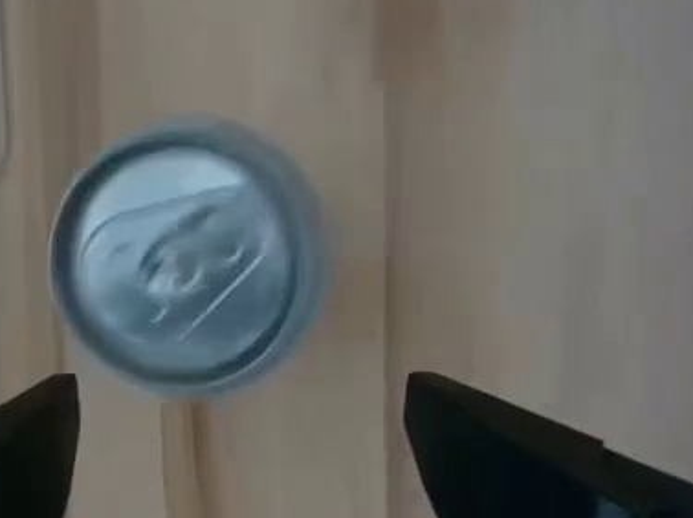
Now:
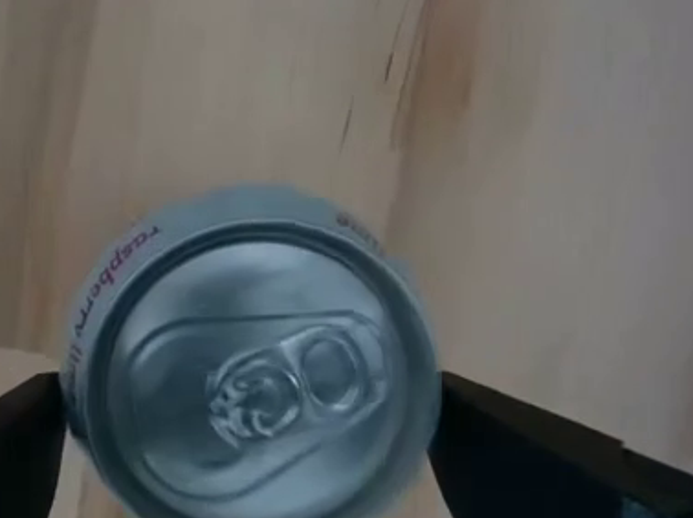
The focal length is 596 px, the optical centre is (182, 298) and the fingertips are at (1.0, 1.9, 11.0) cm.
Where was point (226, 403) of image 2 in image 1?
[153, 272]
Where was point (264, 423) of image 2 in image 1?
[181, 282]
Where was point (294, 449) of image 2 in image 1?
[205, 302]
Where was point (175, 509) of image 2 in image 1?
[135, 361]
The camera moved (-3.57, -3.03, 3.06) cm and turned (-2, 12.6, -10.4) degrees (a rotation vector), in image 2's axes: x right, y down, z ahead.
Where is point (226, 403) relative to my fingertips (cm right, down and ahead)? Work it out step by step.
Same point in image 1: (153, 272)
Lens distortion: small
With the camera's turn undone = (153, 272) rotated by (2, -12.6, 10.4) degrees = (26, 233)
Parallax in x = 26 − 226 = -200 px
Pixels from centre = 26 − 182 = -156 px
Depth = (focal length × move right − pixels from centre × move ahead) / parallax = (596 × (-3.57) − (-156) × 3.06) / (-200) = (-2127.72 − (-477.36)) / (-200) = -1650.36 / (-200) = 8.3 cm
Right of the camera = (x − centre x) × depth / focal length = (226 − 182) × 8.3 / 596 = 0.6 cm
Down from the camera = (y − centre y) × depth / focal length = (403 − 298) × 8.3 / 596 = 1.5 cm
From the fingertips = (right, down, depth) − fingertips = (0.6, 1.5, 8.3) − (1.0, 1.9, 11.0) = (-0.4, -0.4, -2.7) cm
Would the fingertips close on that exact spot? maybe
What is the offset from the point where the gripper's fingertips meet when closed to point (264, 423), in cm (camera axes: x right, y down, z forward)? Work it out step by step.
Same point in image 1: (181, 282)
Lens distortion: small
With the camera's turn undone = (181, 282) rotated by (2, -12.6, 10.4) degrees = (53, 249)
Parallax in x = 53 − 264 = -211 px
Pixels from centre = 53 − 182 = -129 px
Depth = (focal length × move right − pixels from centre × move ahead) / parallax = (596 × (-3.57) − (-129) × 3.06) / (-211) = (-2127.72 − (-394.74)) / (-211) = -1732.98 / (-211) = 8.2 cm
Right of the camera = (x − centre x) × depth / focal length = (264 − 182) × 8.2 / 596 = 1.1 cm
Down from the camera = (y − centre y) × depth / focal length = (423 − 298) × 8.2 / 596 = 1.7 cm
From the fingertips = (right, down, depth) − fingertips = (1.1, 1.7, 8.2) − (1.0, 1.9, 11.0) = (0.1, -0.2, -2.8) cm
Would the fingertips close on that exact spot? maybe
